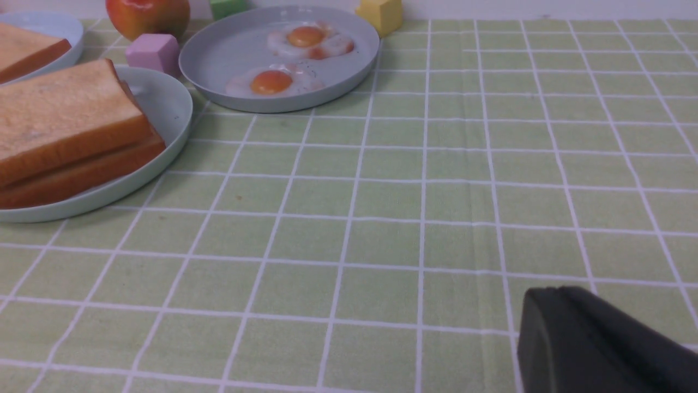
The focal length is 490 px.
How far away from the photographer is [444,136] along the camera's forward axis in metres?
0.39

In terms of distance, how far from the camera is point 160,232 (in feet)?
1.07

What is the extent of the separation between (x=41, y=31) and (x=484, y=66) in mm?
471

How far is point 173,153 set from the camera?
36.7cm

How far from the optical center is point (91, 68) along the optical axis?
0.40 meters

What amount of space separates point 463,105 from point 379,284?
0.20 m

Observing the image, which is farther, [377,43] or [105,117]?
[377,43]

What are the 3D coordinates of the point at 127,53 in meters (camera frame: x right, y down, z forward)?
(-0.207, -0.136, 0.444)

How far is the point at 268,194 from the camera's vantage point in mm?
349

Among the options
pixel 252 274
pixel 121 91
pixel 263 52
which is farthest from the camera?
pixel 263 52

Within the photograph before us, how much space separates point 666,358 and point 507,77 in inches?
15.70

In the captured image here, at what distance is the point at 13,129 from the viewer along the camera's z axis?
0.34 m

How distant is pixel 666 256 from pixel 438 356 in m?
0.15

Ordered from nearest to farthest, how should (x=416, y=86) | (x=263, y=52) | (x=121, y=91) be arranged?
(x=121, y=91) → (x=416, y=86) → (x=263, y=52)

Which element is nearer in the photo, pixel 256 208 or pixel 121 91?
pixel 256 208

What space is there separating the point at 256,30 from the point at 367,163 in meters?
0.25

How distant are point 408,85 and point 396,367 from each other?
27.2cm

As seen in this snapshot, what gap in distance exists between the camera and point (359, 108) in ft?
1.38

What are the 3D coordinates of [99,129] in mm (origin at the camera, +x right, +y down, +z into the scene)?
(-176, -51, 336)

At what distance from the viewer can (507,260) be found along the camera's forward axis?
29.7 centimetres

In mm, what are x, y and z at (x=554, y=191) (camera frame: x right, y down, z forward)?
(132, -9, 337)

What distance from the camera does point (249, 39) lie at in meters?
0.52
